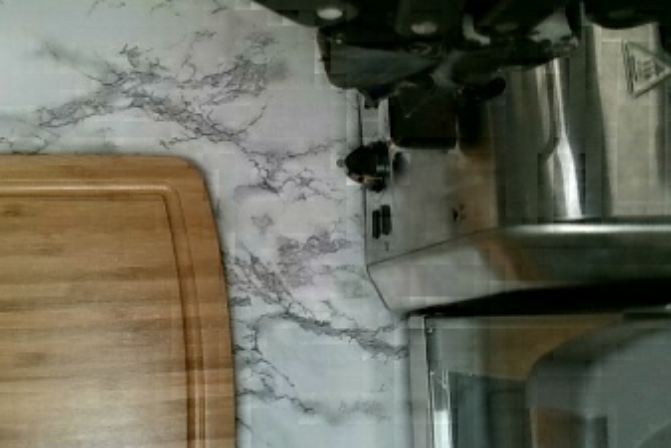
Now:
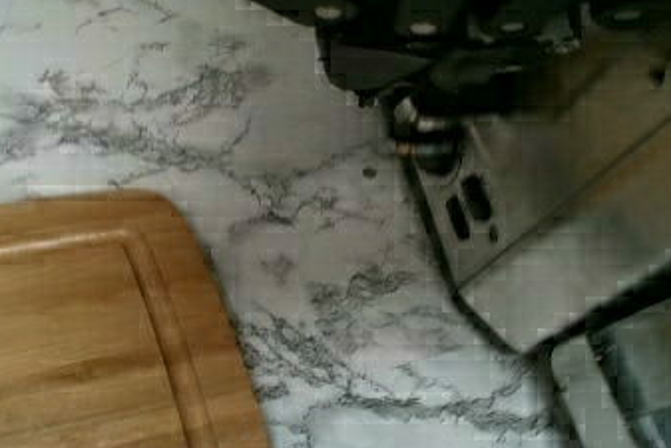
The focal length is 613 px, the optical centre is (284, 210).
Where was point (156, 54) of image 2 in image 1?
[206, 41]
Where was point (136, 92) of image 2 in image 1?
[187, 72]
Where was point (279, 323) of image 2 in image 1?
[254, 260]
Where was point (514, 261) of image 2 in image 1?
[393, 268]
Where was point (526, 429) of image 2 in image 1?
[392, 354]
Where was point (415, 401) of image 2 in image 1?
[327, 323]
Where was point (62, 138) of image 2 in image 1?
[132, 102]
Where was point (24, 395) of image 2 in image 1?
[95, 281]
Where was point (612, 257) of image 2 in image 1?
[432, 289]
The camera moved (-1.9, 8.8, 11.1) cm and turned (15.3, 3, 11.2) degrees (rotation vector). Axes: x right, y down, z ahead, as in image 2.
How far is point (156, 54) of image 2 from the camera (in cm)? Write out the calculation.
In image 1: (206, 41)
Lens distortion: small
With the camera's turn undone = (206, 41) rotated by (-15.3, -3, -11.2) degrees = (161, 228)
Disparity in y = 228 - 54 = 174 px
Pixels from centre = 228 - 210 = 18 px
Depth = (focal length * move down - pixels from centre * move ahead) / disparity = (613 * 8.8 - 18 * 11.1) / 174 = (5394.4 - 199.8) / 174 = 5194.6 / 174 = 29.9 cm
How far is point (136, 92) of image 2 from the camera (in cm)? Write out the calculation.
In image 1: (187, 72)
Lens distortion: small
With the camera's turn undone = (187, 72) rotated by (-15.3, -3, -11.2) degrees = (147, 261)
Disparity in y = 261 - 92 = 169 px
Pixels from centre = 261 - 210 = 51 px
Depth = (focal length * move down - pixels from centre * move ahead) / disparity = (613 * 8.8 - 51 * 11.1) / 169 = (5394.4 - 566.1) / 169 = 4828.3 / 169 = 28.6 cm
